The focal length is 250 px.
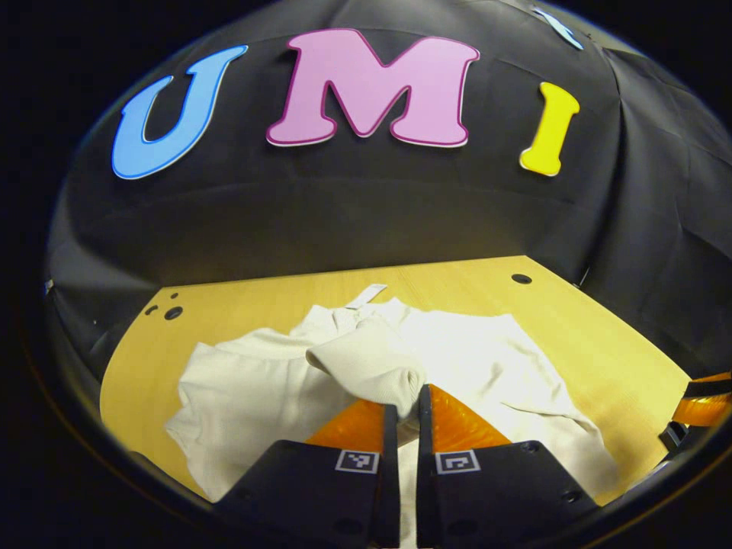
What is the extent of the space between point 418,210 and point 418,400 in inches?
16.59

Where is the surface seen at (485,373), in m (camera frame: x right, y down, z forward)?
(0.133, 0.130, 0.234)

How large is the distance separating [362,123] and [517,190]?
381 millimetres

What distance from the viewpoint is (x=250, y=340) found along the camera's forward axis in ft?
1.10

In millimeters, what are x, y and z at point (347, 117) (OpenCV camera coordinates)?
(-45, -292, 323)

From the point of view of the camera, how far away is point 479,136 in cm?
36.7

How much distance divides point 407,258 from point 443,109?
1.211 feet

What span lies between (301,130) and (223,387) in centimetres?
44.5

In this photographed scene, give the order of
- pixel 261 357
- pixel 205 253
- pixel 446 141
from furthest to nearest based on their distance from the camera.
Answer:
pixel 205 253 > pixel 446 141 > pixel 261 357

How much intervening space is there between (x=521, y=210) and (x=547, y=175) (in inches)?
5.27

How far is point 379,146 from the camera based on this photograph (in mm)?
370

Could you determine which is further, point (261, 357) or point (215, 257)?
point (215, 257)

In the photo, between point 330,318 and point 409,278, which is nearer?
point 330,318

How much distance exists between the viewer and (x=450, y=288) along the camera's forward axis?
1.525ft

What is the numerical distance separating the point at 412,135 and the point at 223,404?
21.19 inches

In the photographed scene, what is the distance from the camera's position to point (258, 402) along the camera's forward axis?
0.24 meters

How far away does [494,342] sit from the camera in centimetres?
28.7

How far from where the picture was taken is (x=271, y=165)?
367 mm

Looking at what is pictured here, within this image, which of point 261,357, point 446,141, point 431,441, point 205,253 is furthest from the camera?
point 205,253

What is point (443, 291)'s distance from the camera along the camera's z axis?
0.45m

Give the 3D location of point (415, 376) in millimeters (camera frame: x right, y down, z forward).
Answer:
(28, 69, 132)

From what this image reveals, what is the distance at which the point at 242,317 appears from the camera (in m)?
0.41
